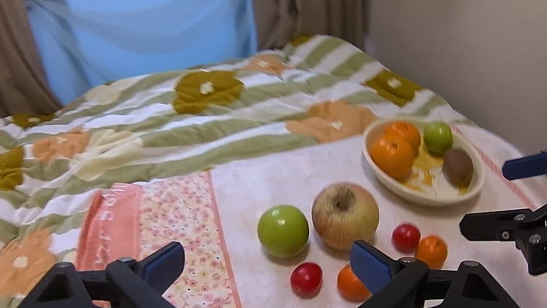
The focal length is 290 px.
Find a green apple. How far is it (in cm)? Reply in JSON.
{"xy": [282, 226], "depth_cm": 28.9}
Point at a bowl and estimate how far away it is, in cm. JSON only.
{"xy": [430, 186], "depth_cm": 36.5}
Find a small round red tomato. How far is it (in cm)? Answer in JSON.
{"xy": [306, 278], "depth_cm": 26.5}
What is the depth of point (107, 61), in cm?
124.6
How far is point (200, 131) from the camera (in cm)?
82.9
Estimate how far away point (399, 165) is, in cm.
35.4
